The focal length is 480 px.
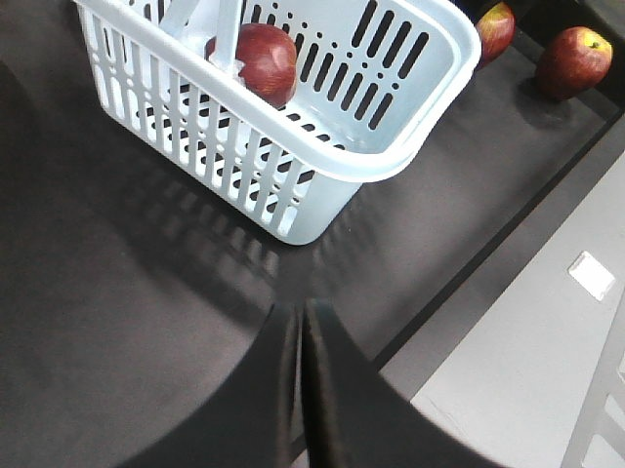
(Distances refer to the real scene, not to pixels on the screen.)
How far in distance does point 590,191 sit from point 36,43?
1.679 feet

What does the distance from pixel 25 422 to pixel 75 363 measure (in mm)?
40

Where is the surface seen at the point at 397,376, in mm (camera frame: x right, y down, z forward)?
(62, 105, 309)

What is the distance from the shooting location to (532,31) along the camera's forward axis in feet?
2.174

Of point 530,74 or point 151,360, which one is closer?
point 151,360

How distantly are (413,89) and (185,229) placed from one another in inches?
8.64

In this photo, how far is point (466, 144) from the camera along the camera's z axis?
511 millimetres

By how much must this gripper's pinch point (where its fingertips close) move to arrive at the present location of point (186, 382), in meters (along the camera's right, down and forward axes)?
(-0.073, 0.081, 0.195)

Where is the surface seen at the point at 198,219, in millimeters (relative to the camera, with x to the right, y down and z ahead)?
(-79, 7, 385)

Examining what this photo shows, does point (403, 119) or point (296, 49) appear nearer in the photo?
point (403, 119)

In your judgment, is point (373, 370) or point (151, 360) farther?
point (151, 360)

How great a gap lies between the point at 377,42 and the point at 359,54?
17mm

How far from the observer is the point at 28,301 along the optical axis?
0.321 m

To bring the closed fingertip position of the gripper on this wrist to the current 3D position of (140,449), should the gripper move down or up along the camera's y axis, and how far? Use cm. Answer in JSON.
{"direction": "down", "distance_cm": 11.1}

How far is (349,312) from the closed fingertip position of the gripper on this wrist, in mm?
259

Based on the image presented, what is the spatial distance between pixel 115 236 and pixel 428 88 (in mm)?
266

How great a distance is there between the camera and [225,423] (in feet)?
0.225

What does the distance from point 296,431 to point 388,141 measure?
0.249m

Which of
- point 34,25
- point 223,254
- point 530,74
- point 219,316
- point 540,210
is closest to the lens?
point 219,316

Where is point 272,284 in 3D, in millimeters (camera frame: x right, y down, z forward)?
(-20, 55, 370)

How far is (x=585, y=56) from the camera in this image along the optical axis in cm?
54.1

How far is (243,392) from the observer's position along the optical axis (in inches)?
3.05

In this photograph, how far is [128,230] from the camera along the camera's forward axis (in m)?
0.365

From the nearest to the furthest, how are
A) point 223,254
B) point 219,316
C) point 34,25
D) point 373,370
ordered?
point 373,370, point 219,316, point 223,254, point 34,25

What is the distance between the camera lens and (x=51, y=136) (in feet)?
1.292

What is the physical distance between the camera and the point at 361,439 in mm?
64

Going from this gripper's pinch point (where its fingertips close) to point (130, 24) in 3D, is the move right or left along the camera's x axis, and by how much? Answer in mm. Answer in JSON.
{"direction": "left", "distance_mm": 96}
